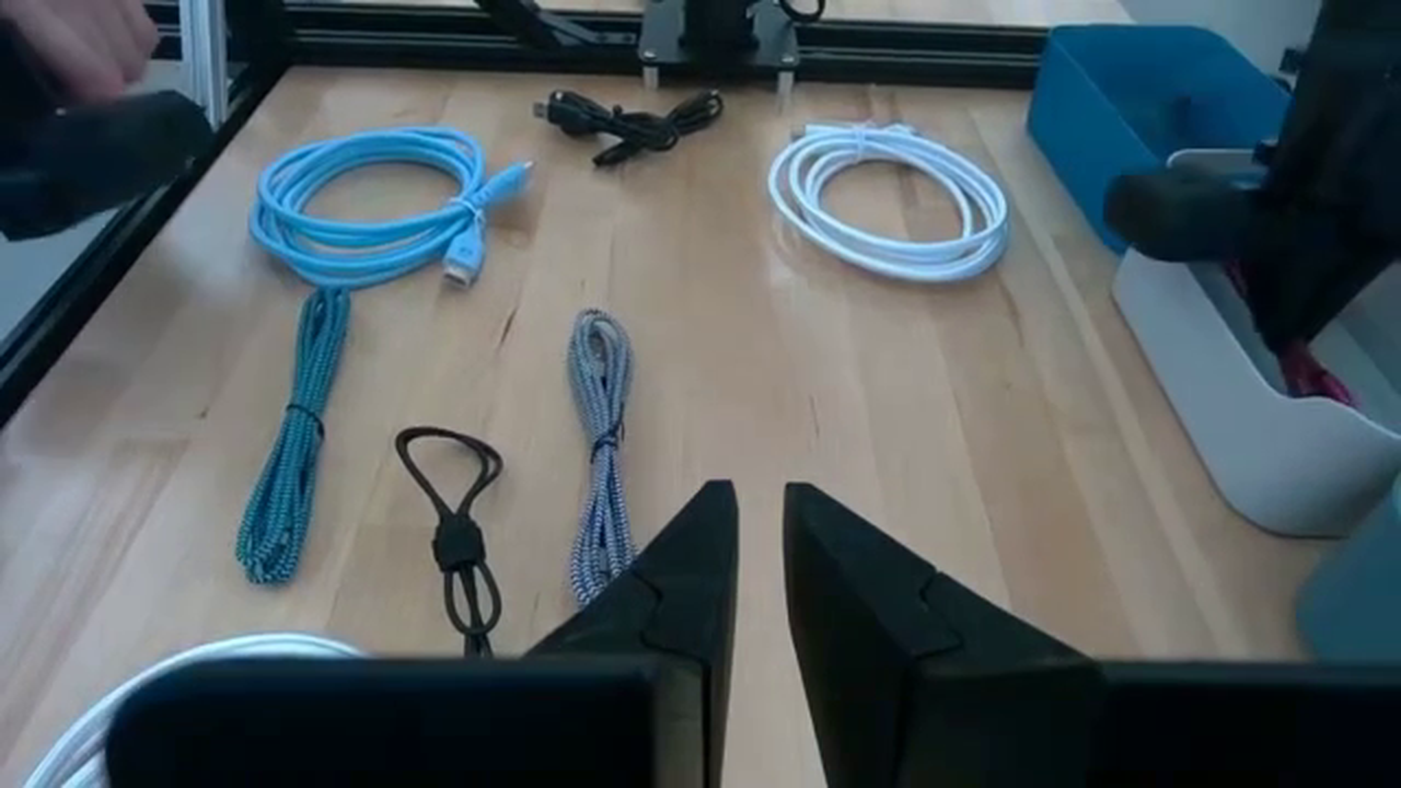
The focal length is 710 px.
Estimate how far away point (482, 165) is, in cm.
46.1
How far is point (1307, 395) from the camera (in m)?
0.359
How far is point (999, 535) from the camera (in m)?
0.319
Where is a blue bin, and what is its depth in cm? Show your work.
Position in the image: (1150, 90)
Edge pixels: (1053, 167), (1221, 40)
Span in pixels = sqrt((1221 - 1053)^2 + (167 - 40)^2) = 211 px
Physical span: about 15.2 cm
Depth = focal length * physical span / span in pixels = 710 * 15.2 / 211 = 51.1 cm
